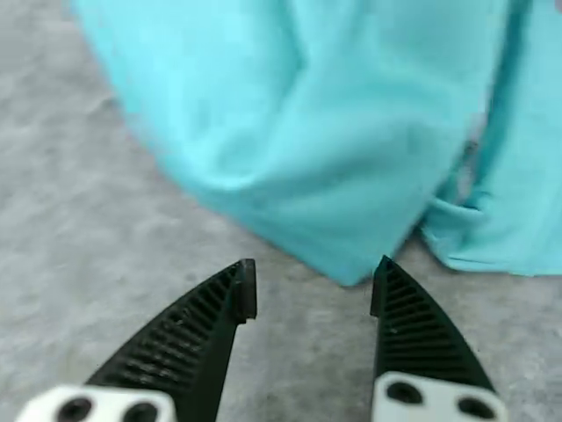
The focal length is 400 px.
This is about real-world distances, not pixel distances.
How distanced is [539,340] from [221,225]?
0.154 metres

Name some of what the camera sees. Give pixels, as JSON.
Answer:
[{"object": "teal shirt", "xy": [351, 132]}]

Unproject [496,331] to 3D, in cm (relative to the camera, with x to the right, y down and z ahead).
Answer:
(10.1, 5.5, 17.8)

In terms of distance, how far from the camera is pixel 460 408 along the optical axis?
7.1 cm

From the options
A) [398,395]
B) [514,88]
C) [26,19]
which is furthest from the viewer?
[514,88]

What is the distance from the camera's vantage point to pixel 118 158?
0.491ft

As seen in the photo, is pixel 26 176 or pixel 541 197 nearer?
pixel 26 176

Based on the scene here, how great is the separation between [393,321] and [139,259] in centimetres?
9.8

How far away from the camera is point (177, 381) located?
8.2 centimetres

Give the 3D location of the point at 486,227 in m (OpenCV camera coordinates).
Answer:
(0.090, 0.009, 0.167)

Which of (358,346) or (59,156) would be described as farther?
(358,346)

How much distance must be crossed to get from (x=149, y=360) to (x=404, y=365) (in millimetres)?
54

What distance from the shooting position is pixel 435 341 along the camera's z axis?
0.089 metres

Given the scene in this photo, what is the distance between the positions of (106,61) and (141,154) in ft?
0.117

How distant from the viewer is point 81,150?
14.8 centimetres

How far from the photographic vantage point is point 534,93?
16.4 cm

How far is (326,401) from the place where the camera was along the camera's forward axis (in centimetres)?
16.7

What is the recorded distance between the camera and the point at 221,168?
12.6 cm
